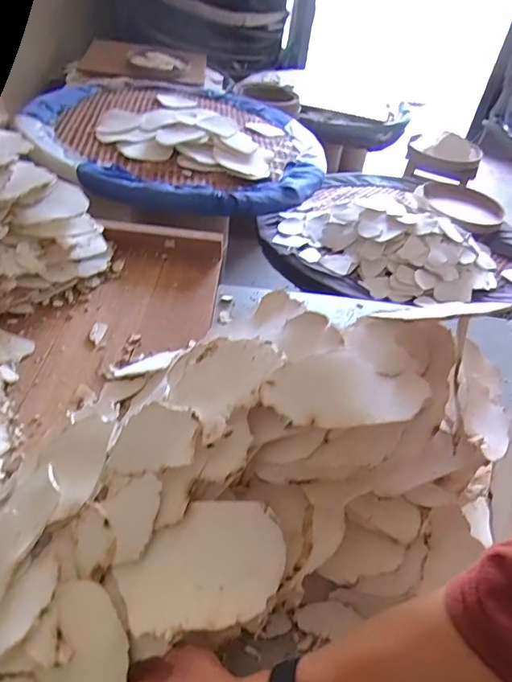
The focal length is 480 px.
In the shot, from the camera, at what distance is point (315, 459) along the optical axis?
461 mm

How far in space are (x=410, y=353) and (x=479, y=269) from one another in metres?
1.012

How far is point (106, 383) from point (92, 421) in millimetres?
135

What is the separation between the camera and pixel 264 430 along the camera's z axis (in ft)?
1.562

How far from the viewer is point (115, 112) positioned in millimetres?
1408

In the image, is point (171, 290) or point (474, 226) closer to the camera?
point (171, 290)

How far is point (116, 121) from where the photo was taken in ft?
4.382

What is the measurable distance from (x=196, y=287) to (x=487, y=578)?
741mm

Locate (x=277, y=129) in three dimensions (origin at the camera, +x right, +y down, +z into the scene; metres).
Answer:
(0.068, -0.674, 1.527)

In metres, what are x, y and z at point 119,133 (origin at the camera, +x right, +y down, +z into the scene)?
(-0.373, -0.569, 1.307)

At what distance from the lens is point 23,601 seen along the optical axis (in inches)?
17.99

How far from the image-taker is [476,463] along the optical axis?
0.489m

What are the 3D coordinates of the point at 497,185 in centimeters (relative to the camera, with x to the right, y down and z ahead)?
(110.8, -71.6, 219.9)

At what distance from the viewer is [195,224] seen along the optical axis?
1115 mm

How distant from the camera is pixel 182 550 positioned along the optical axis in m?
0.450

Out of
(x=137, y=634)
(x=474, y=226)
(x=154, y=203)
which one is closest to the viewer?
(x=137, y=634)

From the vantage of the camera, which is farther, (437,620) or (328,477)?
(328,477)

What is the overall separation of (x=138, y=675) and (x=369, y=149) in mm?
2124

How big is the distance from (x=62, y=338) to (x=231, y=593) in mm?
511

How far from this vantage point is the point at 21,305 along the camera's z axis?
0.807 m

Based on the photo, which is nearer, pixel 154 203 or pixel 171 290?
pixel 171 290

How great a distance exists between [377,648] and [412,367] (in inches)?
9.36

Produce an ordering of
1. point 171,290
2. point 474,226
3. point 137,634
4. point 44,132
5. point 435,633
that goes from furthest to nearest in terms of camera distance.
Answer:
point 474,226, point 44,132, point 171,290, point 137,634, point 435,633
